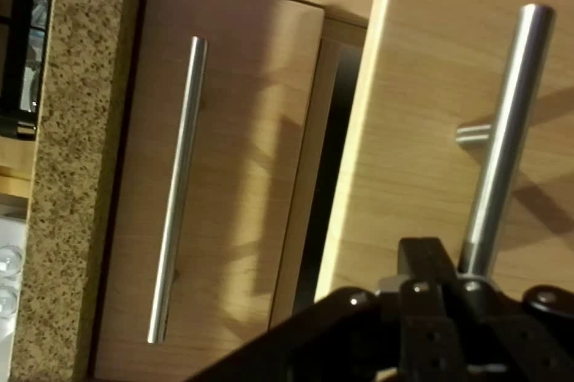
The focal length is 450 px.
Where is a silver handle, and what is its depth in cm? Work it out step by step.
Location: (177, 193)
Opposite edges: (154, 343), (200, 38)
Size in the image = sqrt((200 - 154)^2 + (343 - 38)^2) = 308 px
Real size ≈ 20.6 cm
Distance = focal length * real size / size in the image = 450 * 20.6 / 308 = 30.1 cm
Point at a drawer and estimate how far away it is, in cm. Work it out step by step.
Location: (261, 34)
Opposite edges: (117, 177), (290, 205)
Size in the image = sqrt((290 - 117)^2 + (205 - 177)^2) = 175 px
Real size ≈ 12.4 cm
Distance = focal length * real size / size in the image = 450 * 12.4 / 175 = 31.9 cm
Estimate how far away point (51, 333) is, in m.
0.30
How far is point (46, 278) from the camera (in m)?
0.29
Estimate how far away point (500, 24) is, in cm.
17.9
